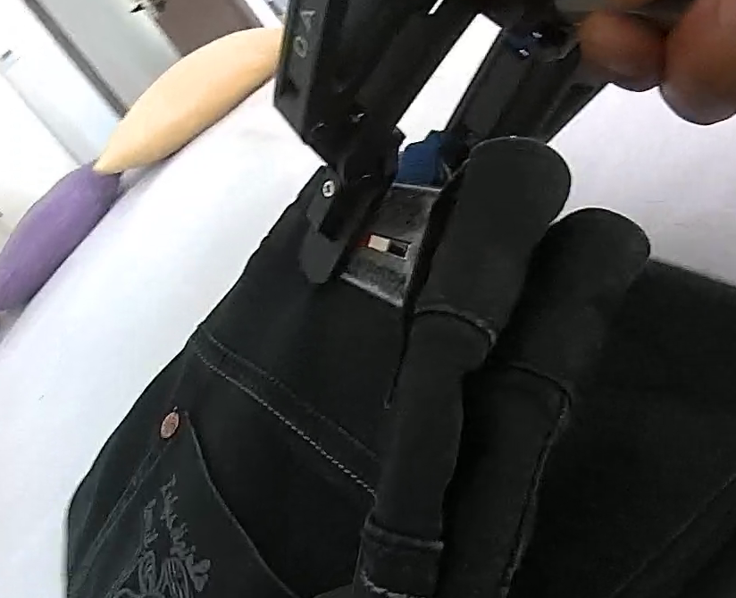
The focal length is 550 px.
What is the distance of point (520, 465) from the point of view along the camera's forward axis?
85 mm

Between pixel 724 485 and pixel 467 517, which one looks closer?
pixel 467 517

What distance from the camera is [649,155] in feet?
0.828

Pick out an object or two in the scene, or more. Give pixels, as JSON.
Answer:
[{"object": "black pants", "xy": [281, 400]}]

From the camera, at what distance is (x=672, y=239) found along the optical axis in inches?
8.07

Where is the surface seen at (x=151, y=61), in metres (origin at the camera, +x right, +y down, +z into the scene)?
(-1.415, -1.610, 3.213)

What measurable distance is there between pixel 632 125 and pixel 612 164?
4.1cm

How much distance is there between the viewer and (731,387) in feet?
0.449

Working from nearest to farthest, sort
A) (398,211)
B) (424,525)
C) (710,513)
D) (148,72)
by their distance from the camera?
(424,525) < (710,513) < (398,211) < (148,72)

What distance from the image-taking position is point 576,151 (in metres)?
0.288

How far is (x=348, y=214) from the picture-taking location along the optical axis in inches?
7.41

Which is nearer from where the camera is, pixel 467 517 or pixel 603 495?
pixel 467 517

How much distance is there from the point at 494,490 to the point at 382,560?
0.072 ft

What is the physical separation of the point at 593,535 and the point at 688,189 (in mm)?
170

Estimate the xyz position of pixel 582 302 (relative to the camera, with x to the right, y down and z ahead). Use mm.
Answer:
(36, 0, 89)

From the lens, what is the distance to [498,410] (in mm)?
87

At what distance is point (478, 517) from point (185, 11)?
135.73 inches

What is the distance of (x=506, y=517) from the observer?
0.084 meters
